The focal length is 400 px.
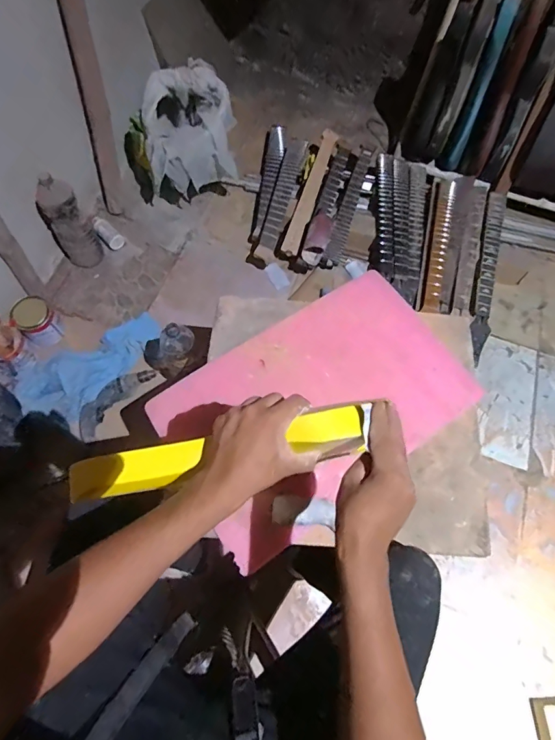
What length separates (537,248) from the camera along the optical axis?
4.476 ft

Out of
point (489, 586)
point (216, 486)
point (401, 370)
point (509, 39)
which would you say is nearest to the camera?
point (216, 486)

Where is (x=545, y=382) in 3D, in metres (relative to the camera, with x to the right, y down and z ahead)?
(0.798, 0.036, 1.201)

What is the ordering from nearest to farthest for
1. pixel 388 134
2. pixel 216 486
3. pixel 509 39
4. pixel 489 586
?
pixel 216 486 < pixel 489 586 < pixel 509 39 < pixel 388 134

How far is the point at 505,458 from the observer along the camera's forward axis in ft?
3.783

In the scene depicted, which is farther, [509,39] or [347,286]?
[509,39]

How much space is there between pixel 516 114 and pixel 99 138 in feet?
4.220

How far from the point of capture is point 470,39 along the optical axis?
1122mm

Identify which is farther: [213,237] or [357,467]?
[213,237]

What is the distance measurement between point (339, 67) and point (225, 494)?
1.817 meters

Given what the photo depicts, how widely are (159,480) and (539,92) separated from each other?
149.5 cm

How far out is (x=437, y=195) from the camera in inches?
52.84

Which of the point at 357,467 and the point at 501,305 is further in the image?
the point at 501,305

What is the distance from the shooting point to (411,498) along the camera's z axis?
409mm

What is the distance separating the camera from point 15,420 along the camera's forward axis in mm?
1038

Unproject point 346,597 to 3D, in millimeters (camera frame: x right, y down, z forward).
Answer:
(66, 217, 385)

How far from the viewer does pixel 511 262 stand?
134.5 centimetres

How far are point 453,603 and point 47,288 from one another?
1429 millimetres

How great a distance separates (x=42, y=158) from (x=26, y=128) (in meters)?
0.087

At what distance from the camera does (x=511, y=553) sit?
102.6cm

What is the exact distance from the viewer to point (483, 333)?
1218mm

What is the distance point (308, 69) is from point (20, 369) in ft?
5.197

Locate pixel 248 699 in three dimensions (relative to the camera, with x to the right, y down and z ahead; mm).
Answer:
(-33, 373, 457)
